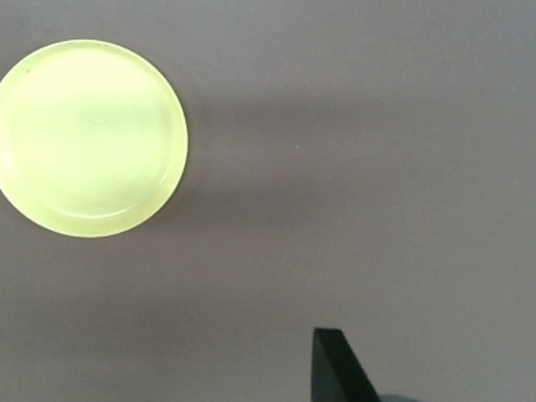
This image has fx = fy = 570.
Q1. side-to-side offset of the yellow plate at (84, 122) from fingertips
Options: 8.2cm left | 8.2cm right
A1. 8.2cm left

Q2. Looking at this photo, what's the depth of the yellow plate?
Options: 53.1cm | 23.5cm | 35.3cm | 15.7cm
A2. 53.1cm

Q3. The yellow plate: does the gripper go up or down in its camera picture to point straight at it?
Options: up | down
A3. up

